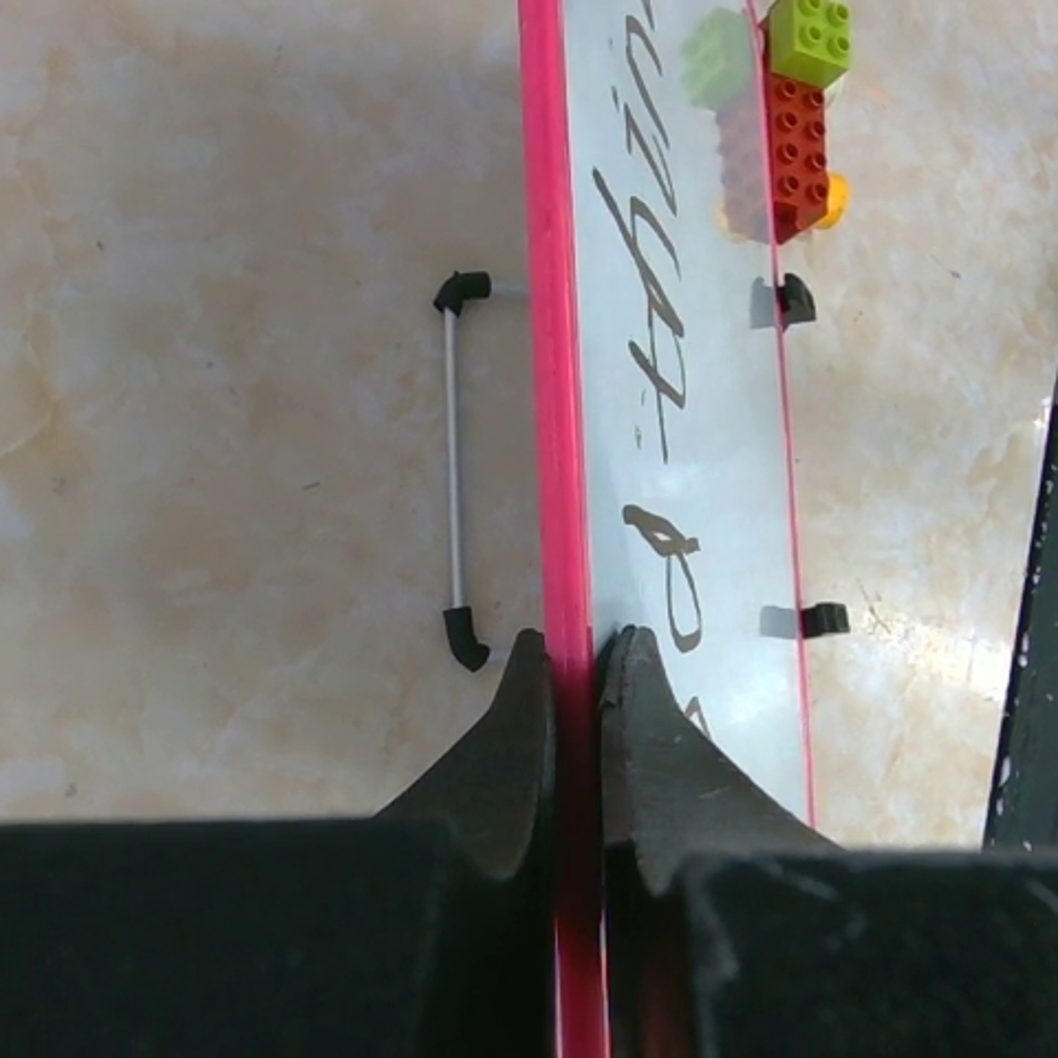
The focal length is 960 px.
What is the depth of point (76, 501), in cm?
32.1
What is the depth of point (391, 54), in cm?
39.2
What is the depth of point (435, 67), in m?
0.400
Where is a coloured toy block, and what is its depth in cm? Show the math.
Position in the image: (812, 42)
Opposite edges: (770, 45), (849, 45)
Size in the image = 849 - 770 = 79 px
True size ~ 3.7 cm
Distance from the camera = focal length * true size / size in the image = 960 * 3.7 / 79 = 45.0 cm
